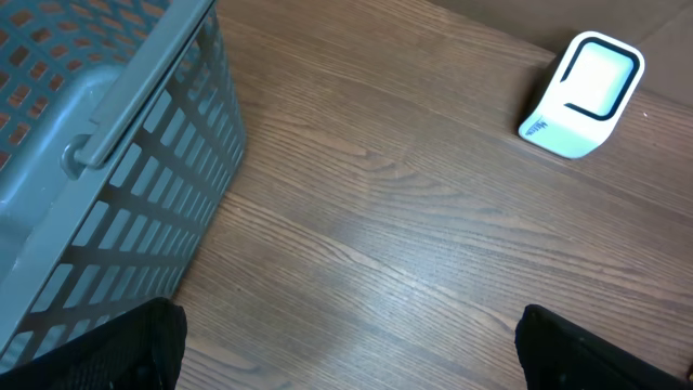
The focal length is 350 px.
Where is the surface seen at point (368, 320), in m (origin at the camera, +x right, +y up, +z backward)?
(0.024, -0.143, -0.406)

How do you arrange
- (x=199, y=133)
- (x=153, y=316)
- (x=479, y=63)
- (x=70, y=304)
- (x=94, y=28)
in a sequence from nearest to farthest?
(x=153, y=316)
(x=70, y=304)
(x=199, y=133)
(x=94, y=28)
(x=479, y=63)

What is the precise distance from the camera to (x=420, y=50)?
0.495 meters

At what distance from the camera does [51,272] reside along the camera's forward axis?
14.7 centimetres

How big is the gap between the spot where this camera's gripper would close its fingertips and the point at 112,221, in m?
0.173

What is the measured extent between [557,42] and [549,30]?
22mm

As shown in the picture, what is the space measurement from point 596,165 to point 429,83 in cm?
24.7

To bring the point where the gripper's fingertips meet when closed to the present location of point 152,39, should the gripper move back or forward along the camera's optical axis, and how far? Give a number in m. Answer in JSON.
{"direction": "forward", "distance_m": 0.071}

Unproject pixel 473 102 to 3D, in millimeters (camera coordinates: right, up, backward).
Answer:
(172, 128, -479)

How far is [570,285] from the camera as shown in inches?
16.74

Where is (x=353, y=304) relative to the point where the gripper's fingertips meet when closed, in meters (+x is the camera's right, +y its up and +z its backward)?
(0.008, -0.092, -0.313)

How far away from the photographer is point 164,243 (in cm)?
28.9

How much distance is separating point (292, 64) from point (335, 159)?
149 mm

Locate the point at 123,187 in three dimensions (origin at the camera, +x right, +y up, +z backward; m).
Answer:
(-0.130, 0.005, -0.202)

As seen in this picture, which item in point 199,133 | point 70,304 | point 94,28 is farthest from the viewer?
point 94,28

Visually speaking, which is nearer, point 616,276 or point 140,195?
point 140,195

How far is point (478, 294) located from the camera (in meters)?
0.418

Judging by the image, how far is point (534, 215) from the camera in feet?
1.459

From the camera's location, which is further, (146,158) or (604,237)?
(604,237)

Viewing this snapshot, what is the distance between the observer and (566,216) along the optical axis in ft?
1.464

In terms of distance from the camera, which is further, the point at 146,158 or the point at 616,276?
the point at 616,276

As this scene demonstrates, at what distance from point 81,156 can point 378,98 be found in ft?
1.239

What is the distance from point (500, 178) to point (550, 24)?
22.4 cm

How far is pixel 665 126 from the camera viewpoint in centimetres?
48.4

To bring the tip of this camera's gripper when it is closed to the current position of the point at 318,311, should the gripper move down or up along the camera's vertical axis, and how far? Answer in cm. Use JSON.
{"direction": "down", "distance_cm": 9.9}

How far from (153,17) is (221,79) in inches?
4.83

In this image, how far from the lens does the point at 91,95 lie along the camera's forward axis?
42.8 centimetres
